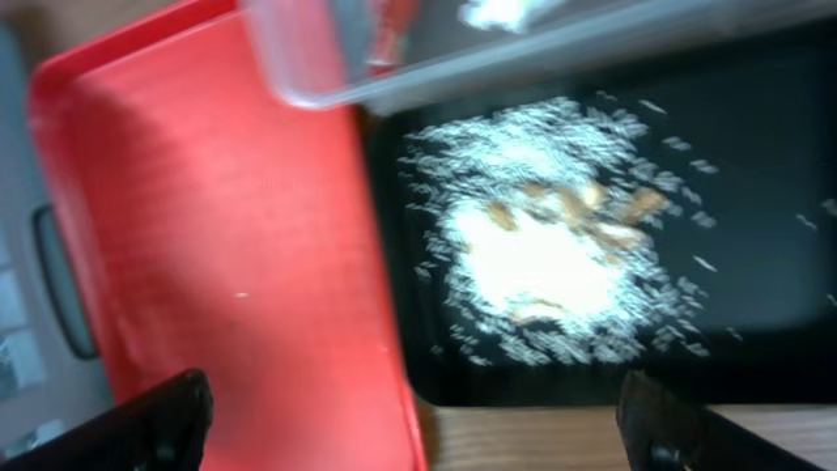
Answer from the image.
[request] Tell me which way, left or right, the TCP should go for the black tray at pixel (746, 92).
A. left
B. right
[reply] B
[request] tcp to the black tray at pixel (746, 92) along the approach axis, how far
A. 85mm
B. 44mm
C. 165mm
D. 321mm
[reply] C
